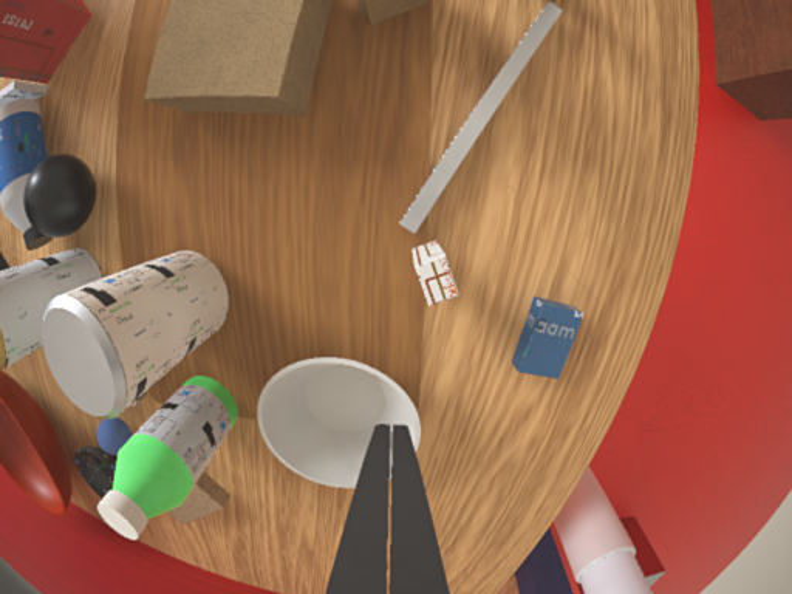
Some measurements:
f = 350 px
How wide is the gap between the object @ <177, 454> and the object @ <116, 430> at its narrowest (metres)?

0.091

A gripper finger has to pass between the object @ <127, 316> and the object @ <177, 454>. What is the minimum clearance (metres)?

0.037

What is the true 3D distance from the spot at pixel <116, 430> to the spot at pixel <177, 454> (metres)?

0.158

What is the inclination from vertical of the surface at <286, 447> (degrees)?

27

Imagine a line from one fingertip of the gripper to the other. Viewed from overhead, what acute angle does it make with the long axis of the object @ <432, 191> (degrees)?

59

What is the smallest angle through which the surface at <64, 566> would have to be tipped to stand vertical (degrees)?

0

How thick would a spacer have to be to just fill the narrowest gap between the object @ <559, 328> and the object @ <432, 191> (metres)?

0.093

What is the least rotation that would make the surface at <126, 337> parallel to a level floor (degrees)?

90

